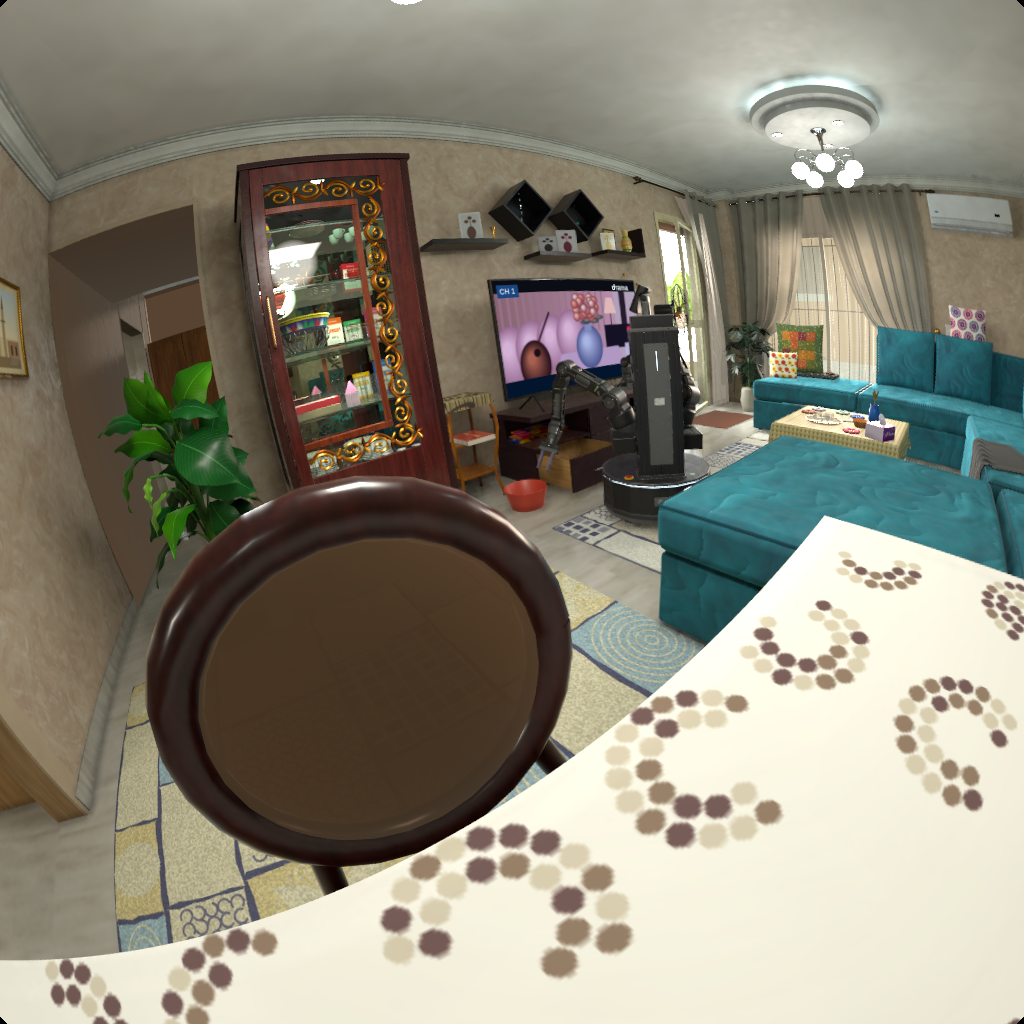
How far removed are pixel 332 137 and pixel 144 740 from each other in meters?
3.328

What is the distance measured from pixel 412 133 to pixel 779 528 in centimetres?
318.1

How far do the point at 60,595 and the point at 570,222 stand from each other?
3.945 metres

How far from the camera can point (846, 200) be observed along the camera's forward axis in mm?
2666

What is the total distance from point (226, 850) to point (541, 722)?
1.043 m

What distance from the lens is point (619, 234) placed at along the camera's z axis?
3381 mm

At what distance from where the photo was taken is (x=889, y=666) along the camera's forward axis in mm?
195

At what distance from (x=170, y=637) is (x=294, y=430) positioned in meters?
1.732

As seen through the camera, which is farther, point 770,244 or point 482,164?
point 770,244

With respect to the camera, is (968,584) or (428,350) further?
(428,350)

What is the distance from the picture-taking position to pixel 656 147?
2751mm

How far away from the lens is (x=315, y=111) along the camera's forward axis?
1619mm

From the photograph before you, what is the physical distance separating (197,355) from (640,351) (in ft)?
16.247

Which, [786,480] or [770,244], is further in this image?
[770,244]

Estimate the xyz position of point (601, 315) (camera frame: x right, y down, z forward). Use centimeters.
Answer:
(68.1, -149.5, 302.3)

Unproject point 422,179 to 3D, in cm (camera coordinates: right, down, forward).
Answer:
(-60.9, -226.1, 230.2)

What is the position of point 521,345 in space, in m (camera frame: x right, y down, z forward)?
(0.062, -1.089, 2.695)

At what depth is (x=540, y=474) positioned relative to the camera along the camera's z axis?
2835 mm

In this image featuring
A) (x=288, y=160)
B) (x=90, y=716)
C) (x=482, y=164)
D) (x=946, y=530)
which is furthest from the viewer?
(x=482, y=164)

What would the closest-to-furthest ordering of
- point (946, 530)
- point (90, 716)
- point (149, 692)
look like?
point (149, 692) → point (946, 530) → point (90, 716)

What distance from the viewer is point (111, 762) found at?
89.0cm

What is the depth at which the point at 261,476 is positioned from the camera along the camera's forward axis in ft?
7.505

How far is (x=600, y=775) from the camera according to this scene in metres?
0.189
